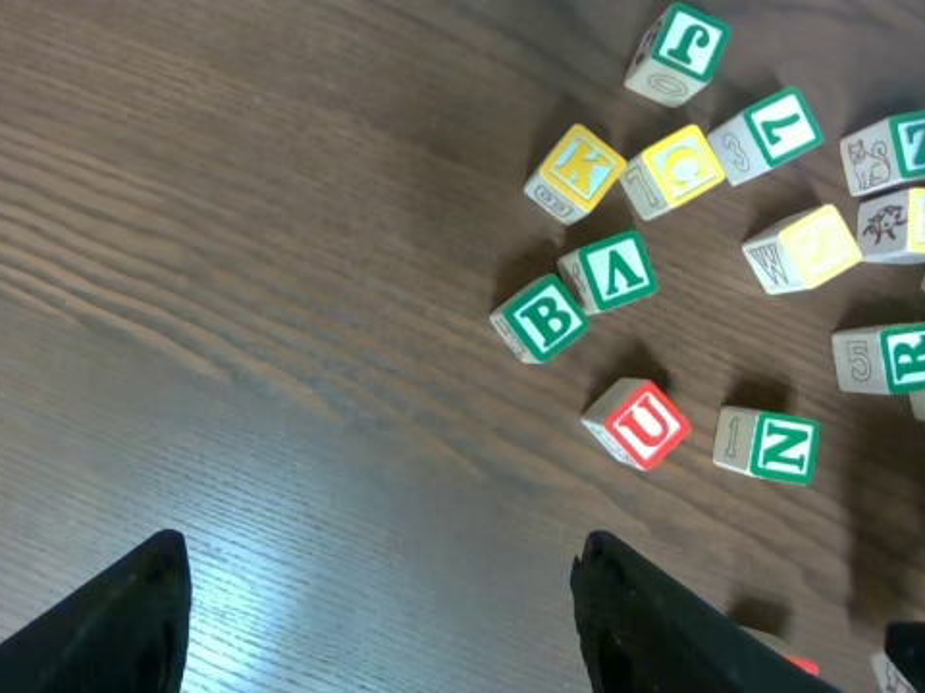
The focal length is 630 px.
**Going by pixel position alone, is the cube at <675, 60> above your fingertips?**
yes

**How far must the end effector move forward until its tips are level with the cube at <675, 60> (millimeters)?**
241 mm

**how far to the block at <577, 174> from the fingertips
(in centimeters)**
23.4 cm

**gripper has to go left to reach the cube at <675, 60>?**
no

